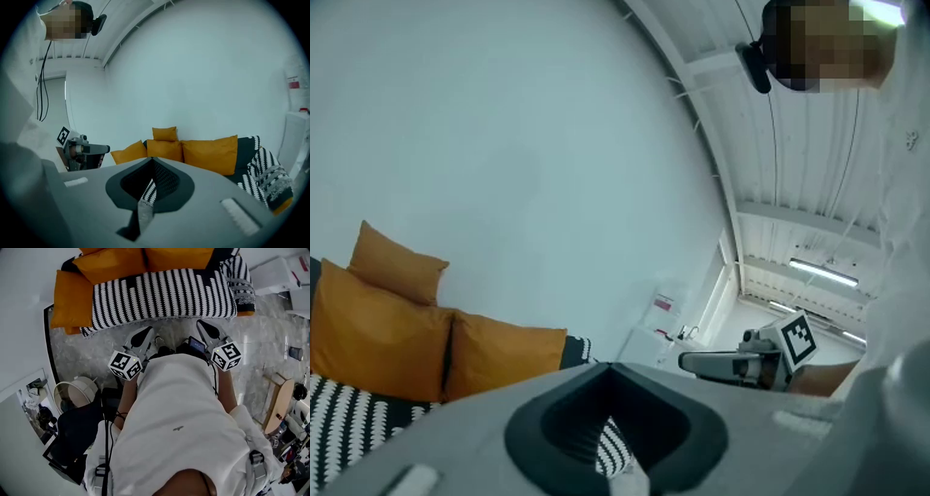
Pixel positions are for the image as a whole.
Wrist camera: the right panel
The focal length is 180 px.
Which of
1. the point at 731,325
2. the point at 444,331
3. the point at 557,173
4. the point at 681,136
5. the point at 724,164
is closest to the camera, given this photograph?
the point at 444,331

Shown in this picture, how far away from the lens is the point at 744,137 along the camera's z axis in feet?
5.093

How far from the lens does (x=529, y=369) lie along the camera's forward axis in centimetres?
58.3

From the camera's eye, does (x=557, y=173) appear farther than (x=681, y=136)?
No

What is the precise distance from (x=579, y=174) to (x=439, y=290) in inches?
32.09

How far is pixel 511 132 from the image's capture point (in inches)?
24.55

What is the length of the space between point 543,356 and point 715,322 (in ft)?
14.419

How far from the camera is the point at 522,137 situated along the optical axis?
2.165 feet

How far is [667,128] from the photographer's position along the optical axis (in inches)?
52.17

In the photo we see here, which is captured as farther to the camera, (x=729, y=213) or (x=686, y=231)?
(x=729, y=213)

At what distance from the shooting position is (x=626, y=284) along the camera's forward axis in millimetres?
1280

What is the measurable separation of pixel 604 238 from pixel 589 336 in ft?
2.167

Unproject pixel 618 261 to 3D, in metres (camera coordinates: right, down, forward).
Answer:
(-0.011, 0.090, 1.180)

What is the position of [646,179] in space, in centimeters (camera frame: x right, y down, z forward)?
(19.0, -47.6, 124.4)

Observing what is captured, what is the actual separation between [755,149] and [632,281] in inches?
73.34

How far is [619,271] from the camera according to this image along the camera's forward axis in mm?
1207

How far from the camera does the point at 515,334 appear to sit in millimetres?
618
